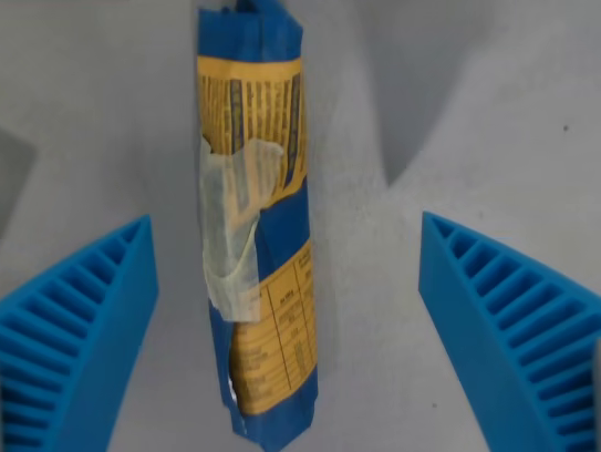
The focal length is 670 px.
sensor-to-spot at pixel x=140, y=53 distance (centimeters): 20.7
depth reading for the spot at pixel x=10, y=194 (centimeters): 22.6
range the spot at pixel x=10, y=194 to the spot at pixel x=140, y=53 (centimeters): 6.8
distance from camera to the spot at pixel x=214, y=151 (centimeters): 18.9
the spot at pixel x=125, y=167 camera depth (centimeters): 22.3
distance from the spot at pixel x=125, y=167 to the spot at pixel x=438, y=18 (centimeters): 11.1
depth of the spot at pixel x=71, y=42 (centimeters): 20.5
